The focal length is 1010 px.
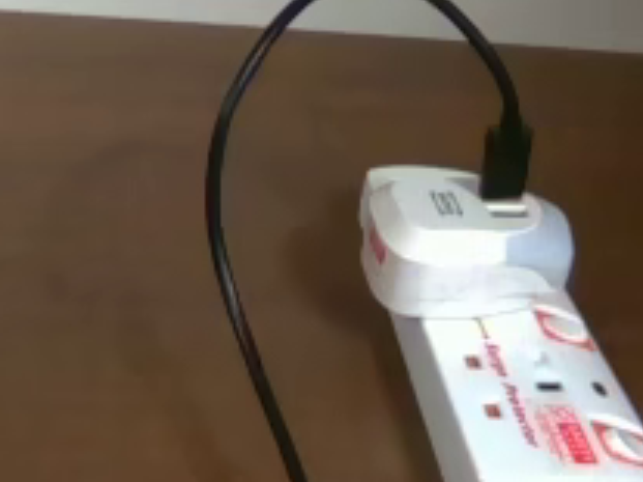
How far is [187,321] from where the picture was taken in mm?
380

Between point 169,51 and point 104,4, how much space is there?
61 millimetres

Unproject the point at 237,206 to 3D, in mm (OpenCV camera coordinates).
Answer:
(-38, -16, 450)

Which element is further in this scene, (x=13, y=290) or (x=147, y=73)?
(x=147, y=73)

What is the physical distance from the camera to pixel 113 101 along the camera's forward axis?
1.677 ft

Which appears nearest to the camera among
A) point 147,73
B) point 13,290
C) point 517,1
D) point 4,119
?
point 13,290

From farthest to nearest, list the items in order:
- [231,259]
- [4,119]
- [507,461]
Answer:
1. [4,119]
2. [231,259]
3. [507,461]

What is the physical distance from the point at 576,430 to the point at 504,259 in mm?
60

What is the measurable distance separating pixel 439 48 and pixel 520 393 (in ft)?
1.11

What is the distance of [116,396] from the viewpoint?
0.34 m

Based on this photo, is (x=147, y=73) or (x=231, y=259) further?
(x=147, y=73)

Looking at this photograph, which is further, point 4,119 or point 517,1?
point 517,1

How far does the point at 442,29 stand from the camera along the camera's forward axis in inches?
25.42

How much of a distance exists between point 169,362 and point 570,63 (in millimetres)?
384

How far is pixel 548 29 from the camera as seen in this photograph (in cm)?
65.8

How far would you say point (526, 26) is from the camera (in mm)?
654

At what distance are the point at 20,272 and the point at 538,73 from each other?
36.2 centimetres

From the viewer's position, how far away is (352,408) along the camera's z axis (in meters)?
0.36

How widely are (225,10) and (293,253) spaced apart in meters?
0.24

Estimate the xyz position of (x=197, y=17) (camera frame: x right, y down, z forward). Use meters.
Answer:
(-0.077, -0.138, 0.611)

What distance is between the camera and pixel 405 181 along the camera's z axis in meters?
0.38

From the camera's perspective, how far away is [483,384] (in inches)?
13.53

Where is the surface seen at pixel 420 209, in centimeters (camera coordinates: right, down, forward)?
(3.3, -1.1, 36.2)
